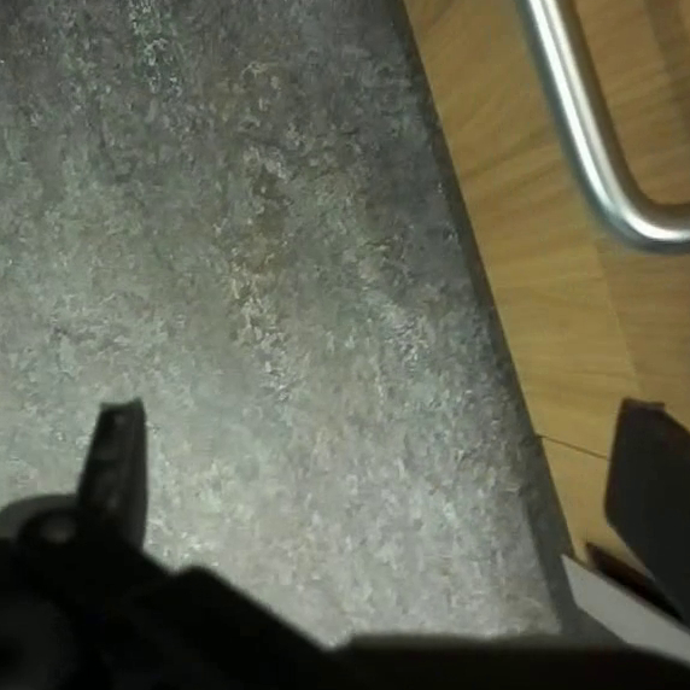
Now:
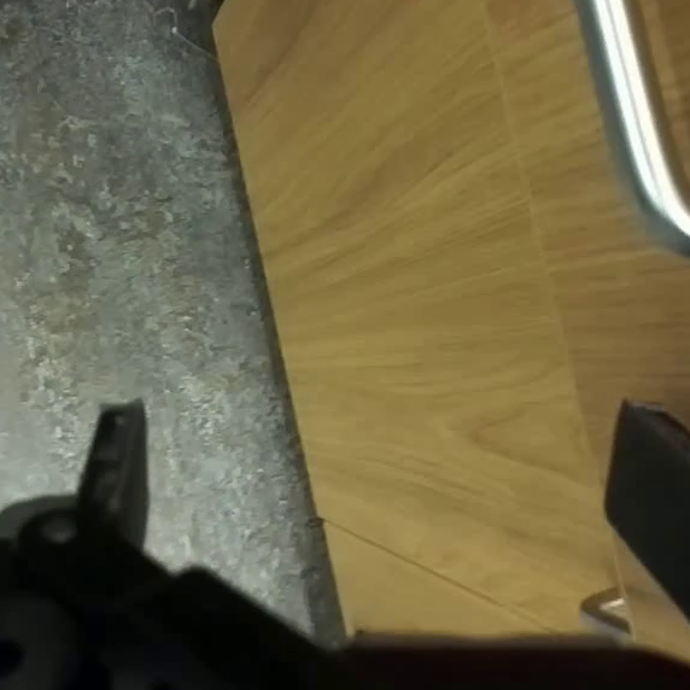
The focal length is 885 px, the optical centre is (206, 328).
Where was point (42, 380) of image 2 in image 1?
[249, 319]
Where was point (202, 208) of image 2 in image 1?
[389, 136]
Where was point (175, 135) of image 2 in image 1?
[357, 66]
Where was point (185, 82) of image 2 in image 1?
[362, 11]
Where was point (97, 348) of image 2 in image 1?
[297, 284]
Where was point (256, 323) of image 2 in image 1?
[453, 246]
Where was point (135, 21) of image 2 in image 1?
out of view
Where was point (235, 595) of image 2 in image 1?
on the gripper
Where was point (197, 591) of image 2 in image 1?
on the gripper
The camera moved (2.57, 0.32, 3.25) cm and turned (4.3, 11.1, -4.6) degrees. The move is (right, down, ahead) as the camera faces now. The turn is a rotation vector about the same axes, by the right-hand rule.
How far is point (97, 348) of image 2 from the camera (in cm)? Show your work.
In image 1: (297, 284)
Lens distortion: small
With the camera's turn undone = (297, 284) rotated by (-4.3, -11.1, 4.6) degrees = (126, 351)
Shift in x = 126 - 97 = 29 px
Pixels from centre = 126 - 206 = -80 px
Depth = (focal length * move right - pixels from centre * move ahead) / shift = (885 * 2.57 - (-80) * 3.25) / 29 = (2274.45 - (-260)) / 29 = 2534.45 / 29 = 87.4 cm
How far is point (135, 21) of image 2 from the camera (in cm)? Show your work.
In image 1: out of view, so can't triangulate
Estimated depth ~ 88.6 cm
